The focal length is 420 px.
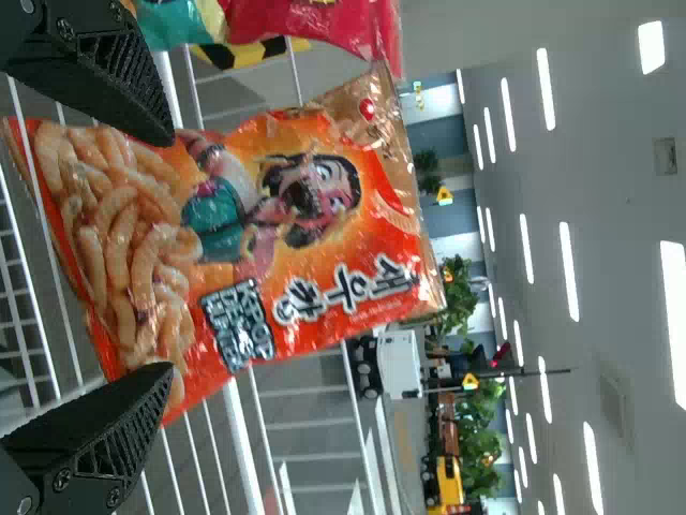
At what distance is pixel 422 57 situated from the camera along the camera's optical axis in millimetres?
1637

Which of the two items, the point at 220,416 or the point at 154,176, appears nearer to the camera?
the point at 154,176

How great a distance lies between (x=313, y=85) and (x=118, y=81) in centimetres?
183.7

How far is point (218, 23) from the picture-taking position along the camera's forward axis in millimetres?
227

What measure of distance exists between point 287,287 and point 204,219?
5.8cm

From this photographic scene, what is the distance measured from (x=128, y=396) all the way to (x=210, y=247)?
9.7 centimetres

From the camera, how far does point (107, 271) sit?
0.19 meters

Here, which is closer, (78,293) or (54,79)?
(54,79)

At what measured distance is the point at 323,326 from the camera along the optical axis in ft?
0.81

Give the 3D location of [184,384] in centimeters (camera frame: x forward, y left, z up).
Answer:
(21.8, 8.2, -6.8)

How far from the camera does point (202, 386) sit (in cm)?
22.4

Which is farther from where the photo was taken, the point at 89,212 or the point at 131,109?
the point at 89,212

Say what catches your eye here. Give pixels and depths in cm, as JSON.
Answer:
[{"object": "orange bag", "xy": [311, 215], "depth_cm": 23.0}]

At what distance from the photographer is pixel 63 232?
0.627 ft

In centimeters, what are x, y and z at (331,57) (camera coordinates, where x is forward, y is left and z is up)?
(154.3, 3.8, 72.1)

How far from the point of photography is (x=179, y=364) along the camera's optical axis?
213 mm

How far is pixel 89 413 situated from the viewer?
4.58 inches
